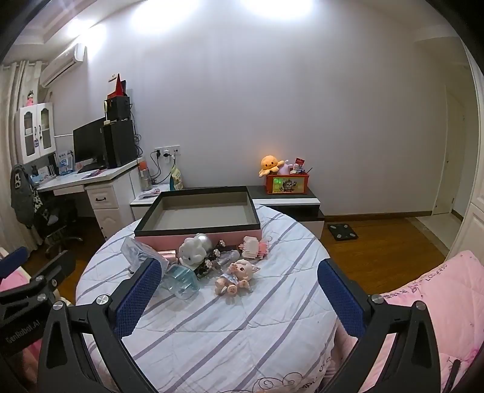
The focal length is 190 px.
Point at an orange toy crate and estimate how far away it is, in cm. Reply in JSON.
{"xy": [276, 183], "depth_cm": 141.0}
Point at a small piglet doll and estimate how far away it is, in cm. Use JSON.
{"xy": [237, 276], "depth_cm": 29.9}
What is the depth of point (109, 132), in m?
1.099
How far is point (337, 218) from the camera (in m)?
1.758
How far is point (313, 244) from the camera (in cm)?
39.7
